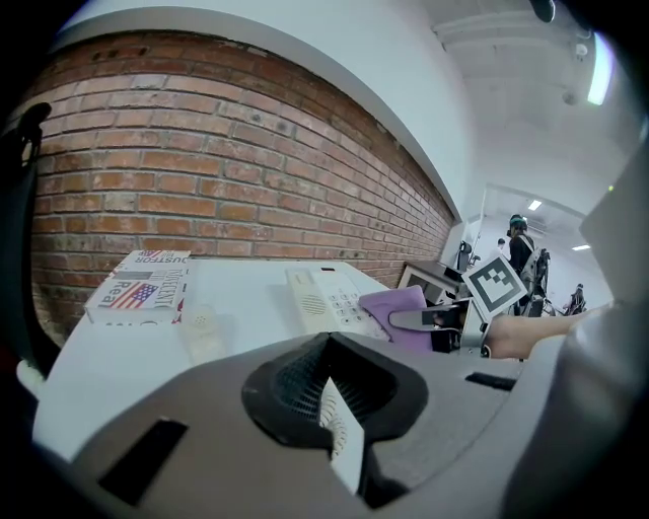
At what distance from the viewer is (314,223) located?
0.593 meters

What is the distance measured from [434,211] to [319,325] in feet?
5.260

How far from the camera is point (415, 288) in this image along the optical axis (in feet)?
0.749

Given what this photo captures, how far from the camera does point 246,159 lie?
0.376 meters

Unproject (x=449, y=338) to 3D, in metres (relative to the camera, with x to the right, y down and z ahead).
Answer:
(0.177, 0.114, 0.170)

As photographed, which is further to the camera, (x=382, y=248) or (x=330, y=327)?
(x=382, y=248)

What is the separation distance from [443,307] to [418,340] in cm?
6.8

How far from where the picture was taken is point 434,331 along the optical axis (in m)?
0.188

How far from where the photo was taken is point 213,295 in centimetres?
27.5

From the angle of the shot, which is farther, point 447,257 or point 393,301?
point 447,257

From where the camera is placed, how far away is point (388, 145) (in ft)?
2.171

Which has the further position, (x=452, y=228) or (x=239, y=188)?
(x=452, y=228)

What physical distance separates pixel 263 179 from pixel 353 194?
391 millimetres

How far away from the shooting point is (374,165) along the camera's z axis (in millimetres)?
661

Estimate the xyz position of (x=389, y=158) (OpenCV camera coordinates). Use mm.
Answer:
(341, -537, 700)

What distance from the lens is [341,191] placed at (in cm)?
60.8

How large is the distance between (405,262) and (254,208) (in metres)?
1.197

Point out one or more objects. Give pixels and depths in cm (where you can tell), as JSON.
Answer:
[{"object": "cloth", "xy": [399, 305], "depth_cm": 23.0}, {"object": "white perforated handset", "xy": [340, 431]}, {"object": "phone", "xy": [322, 296], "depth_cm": 29.3}]
